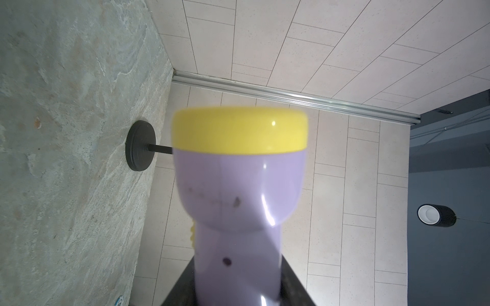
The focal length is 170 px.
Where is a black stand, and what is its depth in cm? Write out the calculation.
Pixel: (142, 148)
Edges: (131, 126), (152, 160)
Apparent size = sqrt((152 - 131)**2 + (160 - 126)**2) = 40 px
Real size ~ 10.0 cm
Distance = focal length * real size / apparent size = 170 * 10.0 / 40 = 42.5 cm
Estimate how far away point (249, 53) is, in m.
0.493
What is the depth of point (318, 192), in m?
0.624
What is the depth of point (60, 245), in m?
0.236
